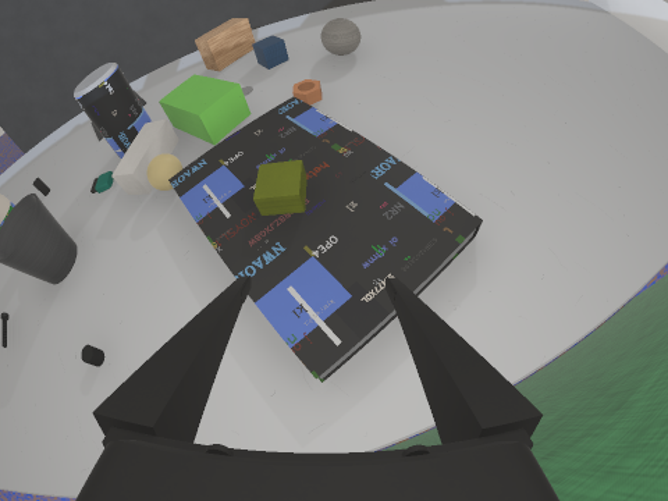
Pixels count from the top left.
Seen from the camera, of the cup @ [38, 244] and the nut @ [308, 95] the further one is the nut.
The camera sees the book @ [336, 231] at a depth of 0.23 m.
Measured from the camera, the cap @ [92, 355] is 0.21 m away.
